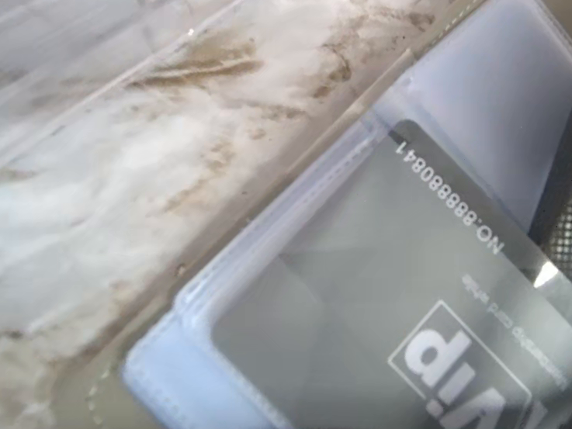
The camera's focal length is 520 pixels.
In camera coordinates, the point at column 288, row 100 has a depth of 131mm.
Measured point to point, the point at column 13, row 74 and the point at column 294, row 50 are 62mm apart.
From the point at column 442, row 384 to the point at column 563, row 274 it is 31mm.
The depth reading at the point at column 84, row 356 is 100mm.
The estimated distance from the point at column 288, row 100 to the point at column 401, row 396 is 71mm.
